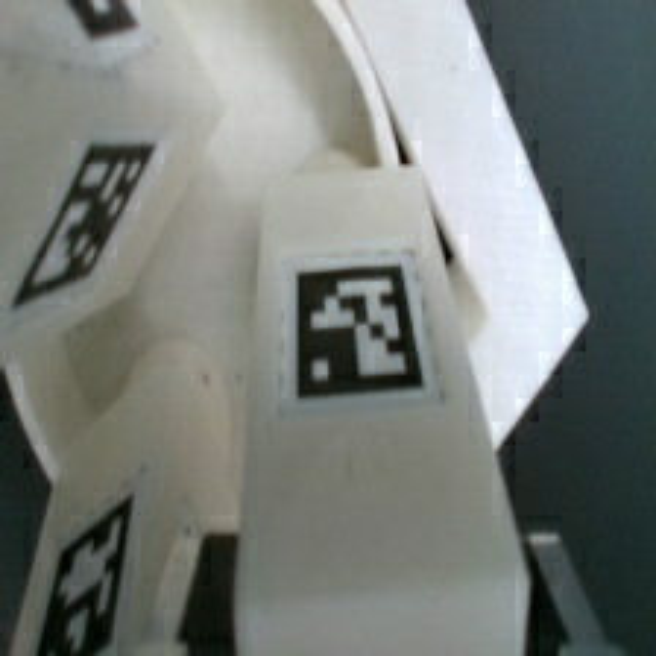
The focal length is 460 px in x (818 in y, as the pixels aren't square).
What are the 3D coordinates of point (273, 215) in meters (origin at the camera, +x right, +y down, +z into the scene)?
(-0.013, -0.013, 0.099)

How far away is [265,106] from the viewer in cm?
12.5

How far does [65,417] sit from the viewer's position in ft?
0.431

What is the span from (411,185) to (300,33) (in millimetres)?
40

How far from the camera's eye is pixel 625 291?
0.156 m

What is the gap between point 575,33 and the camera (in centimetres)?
13.7

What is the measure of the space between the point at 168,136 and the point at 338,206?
35 millimetres

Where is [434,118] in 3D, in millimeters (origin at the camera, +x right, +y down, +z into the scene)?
(24, -27, 109)

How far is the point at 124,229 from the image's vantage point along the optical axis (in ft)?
0.319

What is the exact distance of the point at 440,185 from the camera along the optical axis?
0.113m

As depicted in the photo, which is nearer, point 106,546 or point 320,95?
point 106,546

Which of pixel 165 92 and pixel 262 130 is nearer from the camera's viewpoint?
pixel 165 92

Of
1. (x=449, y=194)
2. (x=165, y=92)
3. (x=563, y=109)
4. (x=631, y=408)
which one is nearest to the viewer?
(x=165, y=92)

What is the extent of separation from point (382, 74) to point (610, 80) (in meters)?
0.081

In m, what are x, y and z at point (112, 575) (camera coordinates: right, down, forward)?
(-0.043, 0.028, 0.090)

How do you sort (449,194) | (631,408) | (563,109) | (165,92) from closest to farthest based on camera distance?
(165,92), (449,194), (563,109), (631,408)

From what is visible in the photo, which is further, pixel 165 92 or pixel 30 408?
pixel 30 408

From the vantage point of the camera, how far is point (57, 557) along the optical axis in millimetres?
98

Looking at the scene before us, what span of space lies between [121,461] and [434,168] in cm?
8.2

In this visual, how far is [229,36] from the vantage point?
12.0 centimetres

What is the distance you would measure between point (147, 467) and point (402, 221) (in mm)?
63

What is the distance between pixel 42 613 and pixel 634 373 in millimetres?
179

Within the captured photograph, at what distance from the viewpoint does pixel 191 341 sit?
0.138 metres
